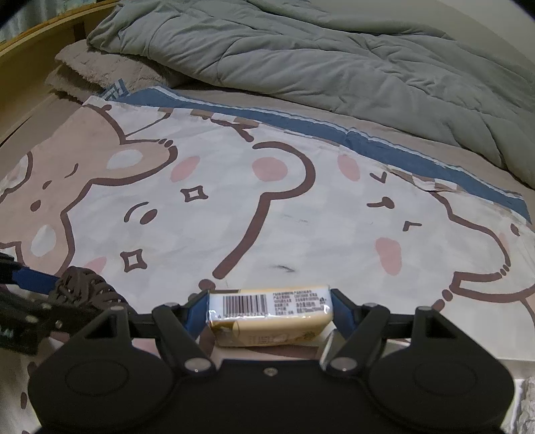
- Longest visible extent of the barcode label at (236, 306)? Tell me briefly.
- 23 millimeters.
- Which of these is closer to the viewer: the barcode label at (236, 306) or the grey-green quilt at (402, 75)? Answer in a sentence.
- The nearer one is the barcode label.
